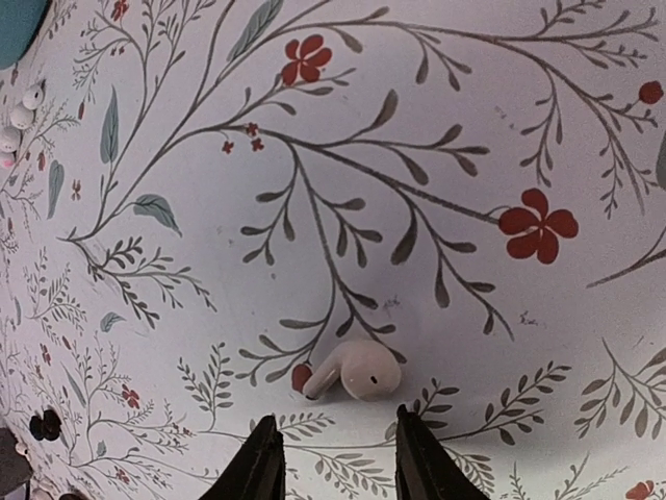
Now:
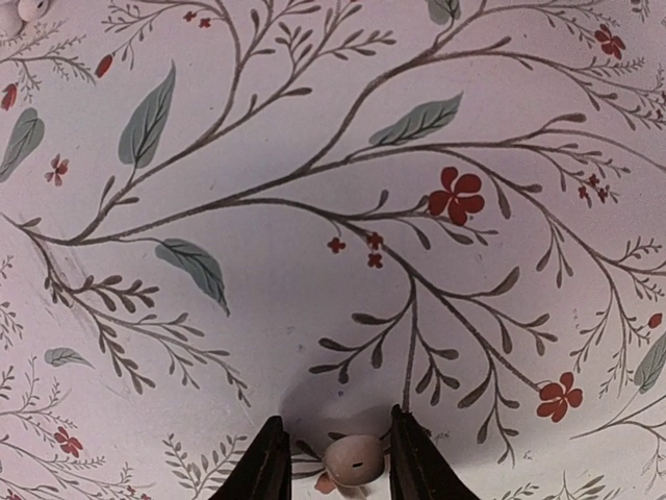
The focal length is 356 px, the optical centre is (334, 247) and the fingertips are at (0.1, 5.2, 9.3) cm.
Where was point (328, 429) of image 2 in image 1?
[278, 316]
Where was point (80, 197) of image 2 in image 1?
[91, 199]
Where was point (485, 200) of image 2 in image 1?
[331, 49]
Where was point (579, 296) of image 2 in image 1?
[494, 91]
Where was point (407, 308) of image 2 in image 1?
[296, 173]
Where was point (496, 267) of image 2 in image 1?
[367, 99]
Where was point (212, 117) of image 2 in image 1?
[139, 105]
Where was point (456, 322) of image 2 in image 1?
[347, 169]
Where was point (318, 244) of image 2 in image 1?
[217, 152]
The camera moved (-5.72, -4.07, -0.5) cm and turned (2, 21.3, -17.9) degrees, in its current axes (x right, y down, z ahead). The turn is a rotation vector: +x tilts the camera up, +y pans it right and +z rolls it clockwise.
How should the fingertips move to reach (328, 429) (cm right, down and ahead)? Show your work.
Match in image 1: (278, 316)
Lens distortion: noticeable, but triangulation still works here
Without the rotation = (278, 316) rotated by (-2, -21.3, 17.9) degrees = (102, 294)
Disparity in x = 102 - 328 = -226 px
Pixels from centre = 102 - 334 = -232 px
Depth = (focal length · move right - pixels from centre · move ahead) / disparity = (356 · (-5.72) - (-232) · (-0.5)) / (-226) = (-2036.32 - 116) / (-226) = -2152.32 / (-226) = 9.5 cm
Right of the camera ≈ -0.2 cm
Down from the camera ≈ 5.3 cm
From the fingertips = (right, down, depth) - fingertips = (-0.2, 5.3, 9.5) - (0.1, 5.2, 9.3) = (-0.3, 0.1, 0.2) cm
Would the fingertips close on that exact spot? yes
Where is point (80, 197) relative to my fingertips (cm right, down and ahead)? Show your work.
Match in image 1: (91, 199)
Lens distortion: too large to triangulate
Depth ≈ 9.1 cm
Right of the camera ≈ -8.0 cm
Down from the camera ≈ -1.6 cm
From the fingertips = (right, down, depth) - fingertips = (-8.0, -1.6, 9.1) - (0.1, 5.2, 9.3) = (-8.1, -6.8, -0.2) cm
Would the fingertips close on that exact spot? no
